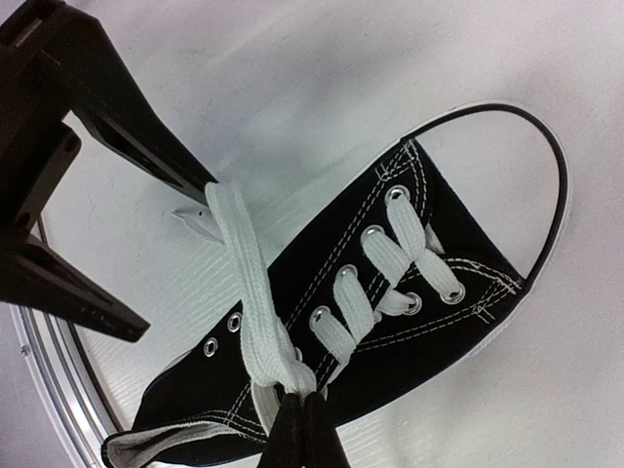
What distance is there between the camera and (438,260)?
0.358 feet

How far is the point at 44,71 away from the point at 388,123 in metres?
0.149

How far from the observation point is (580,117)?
124 mm

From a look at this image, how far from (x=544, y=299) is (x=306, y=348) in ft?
0.368

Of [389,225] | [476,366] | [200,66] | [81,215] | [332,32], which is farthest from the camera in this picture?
[81,215]

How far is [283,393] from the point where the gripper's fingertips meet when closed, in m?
0.012

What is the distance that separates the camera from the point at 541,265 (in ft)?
0.344

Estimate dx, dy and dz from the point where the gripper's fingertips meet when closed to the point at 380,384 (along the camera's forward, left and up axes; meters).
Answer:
(0.031, -0.028, -0.010)

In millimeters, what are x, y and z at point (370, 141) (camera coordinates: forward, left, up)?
(160, -32, 46)

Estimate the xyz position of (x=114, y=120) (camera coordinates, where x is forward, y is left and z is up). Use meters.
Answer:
(0.089, 0.059, 0.035)

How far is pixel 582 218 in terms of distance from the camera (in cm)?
12.3

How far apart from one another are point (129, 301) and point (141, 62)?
182mm

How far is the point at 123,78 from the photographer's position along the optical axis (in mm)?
87

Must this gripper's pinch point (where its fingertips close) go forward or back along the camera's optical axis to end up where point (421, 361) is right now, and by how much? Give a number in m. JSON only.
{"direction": "forward", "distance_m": 0.026}

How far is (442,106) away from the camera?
0.149 m

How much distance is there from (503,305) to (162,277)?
184 mm

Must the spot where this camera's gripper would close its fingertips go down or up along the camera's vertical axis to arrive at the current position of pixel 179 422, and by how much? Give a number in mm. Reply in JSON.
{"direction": "down", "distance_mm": 34}

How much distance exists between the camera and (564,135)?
128 mm

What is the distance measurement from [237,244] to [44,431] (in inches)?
13.06

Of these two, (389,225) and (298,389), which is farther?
(389,225)

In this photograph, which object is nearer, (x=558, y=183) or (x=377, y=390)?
(x=558, y=183)

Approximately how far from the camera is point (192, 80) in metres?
0.200

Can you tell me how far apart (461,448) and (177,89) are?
274 mm

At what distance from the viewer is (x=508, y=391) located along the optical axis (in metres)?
0.129

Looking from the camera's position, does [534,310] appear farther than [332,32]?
No

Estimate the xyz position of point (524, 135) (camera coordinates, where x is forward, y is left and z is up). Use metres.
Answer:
(0.102, -0.081, 0.037)

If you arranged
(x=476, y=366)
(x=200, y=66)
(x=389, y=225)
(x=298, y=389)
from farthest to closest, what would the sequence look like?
(x=200, y=66)
(x=476, y=366)
(x=389, y=225)
(x=298, y=389)
